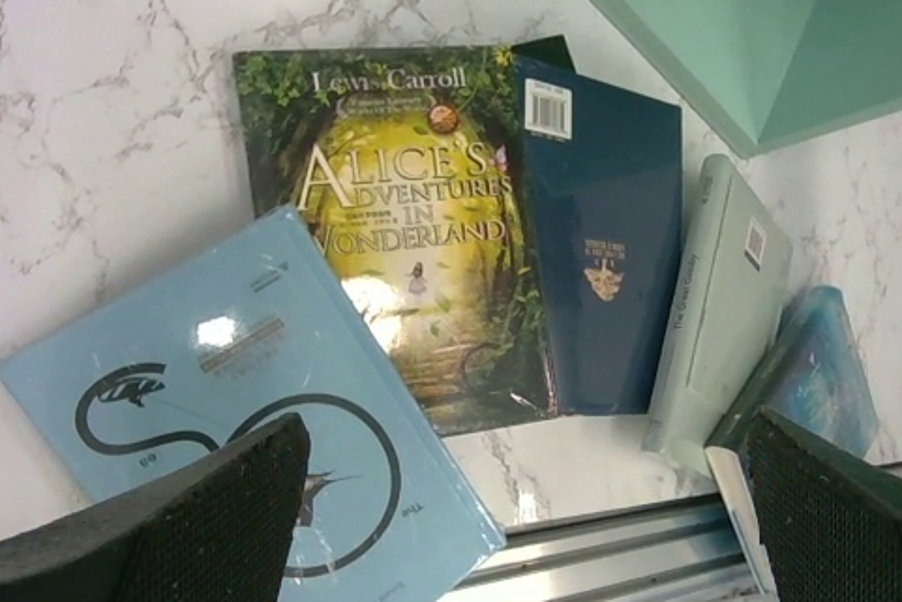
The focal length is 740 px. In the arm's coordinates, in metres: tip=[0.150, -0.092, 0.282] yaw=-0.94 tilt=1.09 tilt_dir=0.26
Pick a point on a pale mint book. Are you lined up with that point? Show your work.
Pale mint book: pixel (242, 338)
Where the gripper would land if lowered straight down: (225, 412)
Gap right in the image ≈ 0.000 m
Gap up in the image ≈ 0.036 m
Image right, in the arm's axes = (cos(yaw), sin(yaw)) = (cos(-0.94), sin(-0.94)) = (0.590, -0.808)
Image up, in the arm's axes = (-sin(yaw), cos(yaw)) = (0.808, 0.590)
Move = gap right * image right + gap up * image up = 0.000 * (0.590, -0.808) + 0.036 * (0.808, 0.590) = (0.029, 0.021) m
Goal = tip + move = (0.150, -0.092) + (0.029, 0.021) = (0.179, -0.071) m
Length of the move = sqrt(0.029^2 + 0.021^2) = 0.036 m
Lined up (within 0.02 m)? 0.036 >= 0.02, so no
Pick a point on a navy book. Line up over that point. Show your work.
Navy book: pixel (601, 141)
Where the gripper would land if lowered straight down: (225, 412)
Gap right in the image ≈ 0.215 m
Gap up in the image ≈ 0.172 m
Image right, in the arm's axes = (cos(yaw), sin(yaw)) = (cos(-0.94), sin(-0.94)) = (0.590, -0.808)
Image up, in the arm's axes = (-sin(yaw), cos(yaw)) = (0.808, 0.590)
Move = gap right * image right + gap up * image up = 0.215 * (0.590, -0.808) + 0.172 * (0.808, 0.590) = (0.266, -0.072) m
Goal = tip + move = (0.150, -0.092) + (0.266, -0.072) = (0.416, -0.164) m
Length of the move = sqrt(0.266^2 + (-0.072)^2) = 0.276 m
Already lined up (within 0.02 m)? 0.276 >= 0.02, so no
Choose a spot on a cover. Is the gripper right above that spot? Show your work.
Cover: pixel (392, 143)
Where the gripper would land if lowered straight down: (225, 412)
Gap right in the image ≈ 0.074 m
Gap up in the image ≈ 0.145 m
Image right, in the arm's axes = (cos(yaw), sin(yaw)) = (cos(-0.94), sin(-0.94)) = (0.590, -0.808)
Image up, in the arm's axes = (-sin(yaw), cos(yaw)) = (0.808, 0.590)
Move = gap right * image right + gap up * image up = 0.074 * (0.590, -0.808) + 0.145 * (0.808, 0.590) = (0.161, 0.026) m
Goal = tip + move = (0.150, -0.092) + (0.161, 0.026) = (0.311, -0.066) m
Length of the move = sqrt(0.161^2 + 0.026^2) = 0.163 m
Lined up (within 0.02 m)? 0.163 >= 0.02, so no
